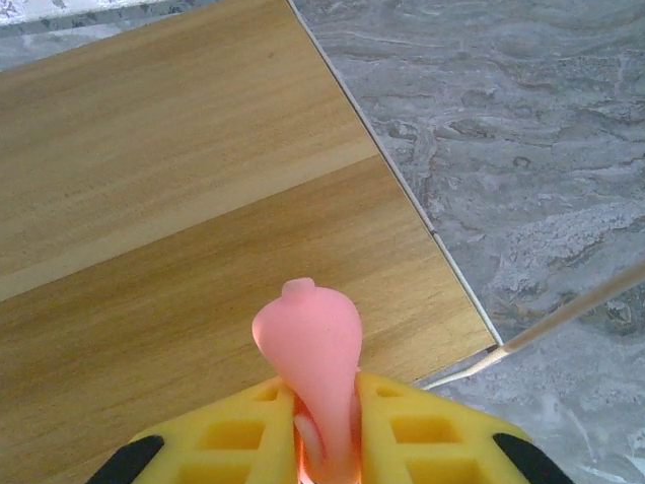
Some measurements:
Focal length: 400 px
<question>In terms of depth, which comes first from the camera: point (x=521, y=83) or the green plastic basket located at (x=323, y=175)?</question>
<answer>not in the image</answer>
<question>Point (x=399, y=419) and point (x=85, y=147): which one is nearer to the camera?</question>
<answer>point (x=399, y=419)</answer>
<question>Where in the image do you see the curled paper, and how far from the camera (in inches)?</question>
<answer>not visible</answer>
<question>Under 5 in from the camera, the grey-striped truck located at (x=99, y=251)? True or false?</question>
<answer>can't see any grey-striped truck</answer>
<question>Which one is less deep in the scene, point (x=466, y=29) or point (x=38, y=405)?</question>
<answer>point (x=38, y=405)</answer>
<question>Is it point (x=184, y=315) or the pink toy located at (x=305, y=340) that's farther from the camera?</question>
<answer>point (x=184, y=315)</answer>
